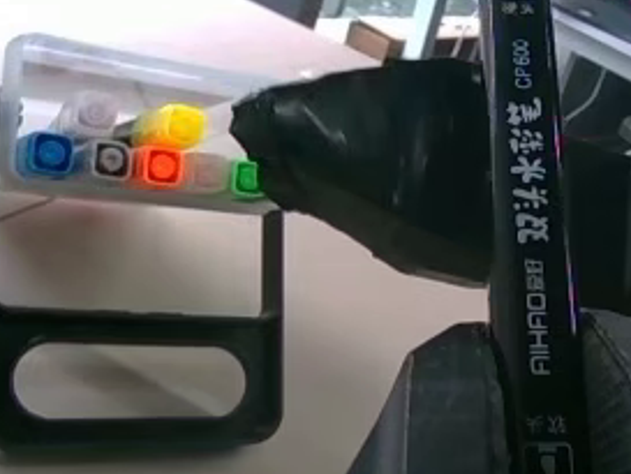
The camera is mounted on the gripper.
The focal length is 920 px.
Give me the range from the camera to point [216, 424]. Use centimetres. around 24.6 cm
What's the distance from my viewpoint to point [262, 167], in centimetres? around 12.8 cm
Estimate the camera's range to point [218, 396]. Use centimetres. around 27.1 cm
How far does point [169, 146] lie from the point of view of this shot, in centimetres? around 22.5 cm
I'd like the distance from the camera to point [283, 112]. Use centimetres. around 12.0 cm
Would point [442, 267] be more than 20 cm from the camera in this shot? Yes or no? no
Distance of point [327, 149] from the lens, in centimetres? around 11.9 cm
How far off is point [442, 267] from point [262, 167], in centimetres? around 2.8 cm
